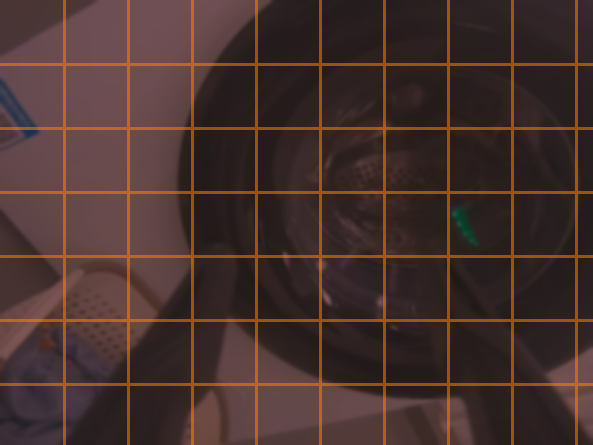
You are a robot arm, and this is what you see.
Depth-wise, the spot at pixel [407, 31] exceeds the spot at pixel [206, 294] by 29 cm.
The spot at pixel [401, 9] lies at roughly 37 cm from the camera.
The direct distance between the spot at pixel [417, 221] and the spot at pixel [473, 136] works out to 12 cm.
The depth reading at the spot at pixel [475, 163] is 48 cm.
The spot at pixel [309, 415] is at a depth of 65 cm.
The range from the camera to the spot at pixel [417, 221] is 53 cm.
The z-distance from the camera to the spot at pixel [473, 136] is 47 cm.
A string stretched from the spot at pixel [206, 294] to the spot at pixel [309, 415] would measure 61 cm.
